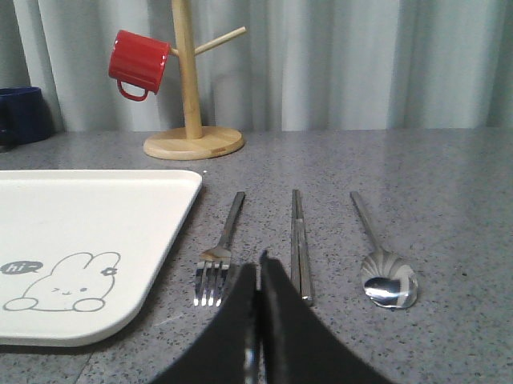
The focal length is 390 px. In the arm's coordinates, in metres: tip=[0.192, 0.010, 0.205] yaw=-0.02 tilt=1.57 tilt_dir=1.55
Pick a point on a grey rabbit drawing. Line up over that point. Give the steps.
Grey rabbit drawing: at (77, 286)
Spot straight below the gripper: below the picture
Offset right in the picture ~ -0.135 m
Offset up in the picture ~ 0.139 m
Picture right, in the arm's axes = (cos(yaw), sin(yaw)) = (cos(-0.02), sin(-0.02)) = (1.000, -0.020)
Picture up, in the arm's axes = (-sin(yaw), cos(yaw)) = (0.020, 1.000)
Move = offset right * picture right + offset up * picture up = -0.135 * (1.000, -0.020) + 0.139 * (0.020, 1.000) = (-0.132, 0.142) m
New position = tip + move = (0.192, 0.010) + (-0.132, 0.142) = (0.060, 0.152) m
Length of the move = sqrt((-0.132)**2 + 0.142**2) = 0.194 m
Already lined up (within 0.02 m)? 0.194 >= 0.02, so no
